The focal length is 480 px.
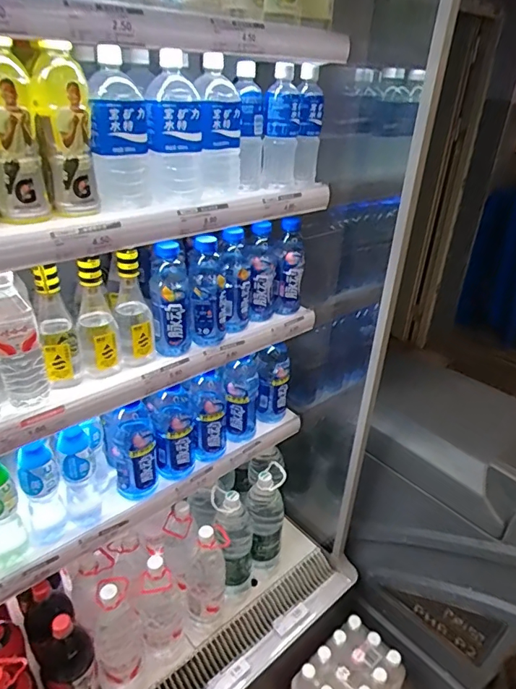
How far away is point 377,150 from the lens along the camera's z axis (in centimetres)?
129.3

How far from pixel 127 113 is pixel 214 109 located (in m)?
0.147

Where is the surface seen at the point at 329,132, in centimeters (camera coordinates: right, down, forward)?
(14.0, -41.6, 93.9)

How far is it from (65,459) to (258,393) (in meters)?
0.480

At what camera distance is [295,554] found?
134.7 cm

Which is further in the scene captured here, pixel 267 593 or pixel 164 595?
pixel 267 593

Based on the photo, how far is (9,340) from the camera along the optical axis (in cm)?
67.6

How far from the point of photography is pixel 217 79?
755 millimetres

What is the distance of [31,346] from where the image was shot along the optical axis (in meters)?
0.707

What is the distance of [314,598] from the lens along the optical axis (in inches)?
49.51

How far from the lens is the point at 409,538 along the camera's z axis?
3.981 ft

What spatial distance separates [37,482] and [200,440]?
13.65 inches

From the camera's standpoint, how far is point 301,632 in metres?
1.199

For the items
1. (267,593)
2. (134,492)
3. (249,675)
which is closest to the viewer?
(134,492)

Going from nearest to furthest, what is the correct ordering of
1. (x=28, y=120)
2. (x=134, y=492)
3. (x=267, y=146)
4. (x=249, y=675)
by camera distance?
(x=28, y=120)
(x=267, y=146)
(x=134, y=492)
(x=249, y=675)

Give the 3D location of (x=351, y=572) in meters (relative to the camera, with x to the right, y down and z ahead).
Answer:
(0.261, 0.636, 1.331)

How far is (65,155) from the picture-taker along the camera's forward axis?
0.652m

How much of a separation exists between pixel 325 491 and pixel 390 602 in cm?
35.3

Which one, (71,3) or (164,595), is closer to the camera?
(71,3)

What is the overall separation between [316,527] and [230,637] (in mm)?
448

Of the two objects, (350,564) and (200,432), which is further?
(350,564)

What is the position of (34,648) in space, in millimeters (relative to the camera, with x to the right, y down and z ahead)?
(-432, 587, 921)

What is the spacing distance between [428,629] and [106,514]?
0.853 metres
